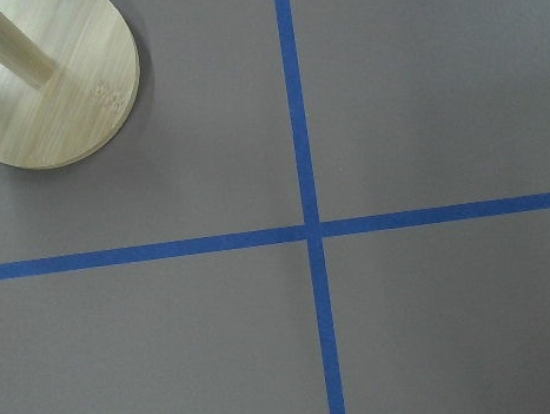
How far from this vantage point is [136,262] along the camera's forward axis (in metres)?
0.354

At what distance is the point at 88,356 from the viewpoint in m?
0.348

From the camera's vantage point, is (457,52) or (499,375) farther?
(457,52)

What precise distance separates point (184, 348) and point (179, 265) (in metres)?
0.053

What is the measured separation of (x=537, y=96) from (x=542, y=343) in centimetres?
16.1

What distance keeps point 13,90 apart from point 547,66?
347mm

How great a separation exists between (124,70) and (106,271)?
5.10 inches

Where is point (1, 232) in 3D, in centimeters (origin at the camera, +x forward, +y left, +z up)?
(35.8, 17.7, -1.7)

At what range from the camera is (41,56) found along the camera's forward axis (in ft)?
1.119

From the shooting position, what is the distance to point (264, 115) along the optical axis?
1.191 feet

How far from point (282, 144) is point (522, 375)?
213 millimetres

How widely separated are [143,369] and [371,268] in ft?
0.523

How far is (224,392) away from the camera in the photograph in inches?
13.54

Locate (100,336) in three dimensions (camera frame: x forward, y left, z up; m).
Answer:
(0.349, 0.111, -0.083)

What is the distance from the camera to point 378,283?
349 millimetres

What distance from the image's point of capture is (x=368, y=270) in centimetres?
35.0

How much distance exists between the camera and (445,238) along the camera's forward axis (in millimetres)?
352

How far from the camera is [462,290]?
0.348 meters

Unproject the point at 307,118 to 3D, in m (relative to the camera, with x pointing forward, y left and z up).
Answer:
(0.362, -0.022, 0.058)
